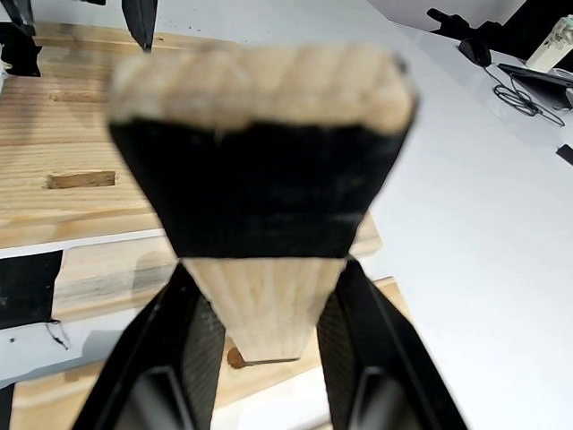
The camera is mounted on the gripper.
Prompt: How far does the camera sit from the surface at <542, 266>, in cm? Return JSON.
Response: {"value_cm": 28.2}

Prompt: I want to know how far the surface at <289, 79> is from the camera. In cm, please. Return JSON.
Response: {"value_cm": 3.5}

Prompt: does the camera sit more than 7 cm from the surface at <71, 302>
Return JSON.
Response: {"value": true}

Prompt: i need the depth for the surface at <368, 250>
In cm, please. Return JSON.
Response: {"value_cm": 22.0}

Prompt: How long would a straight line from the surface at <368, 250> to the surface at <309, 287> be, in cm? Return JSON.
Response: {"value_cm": 16.9}

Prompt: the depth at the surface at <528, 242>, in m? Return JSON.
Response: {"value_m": 0.300}

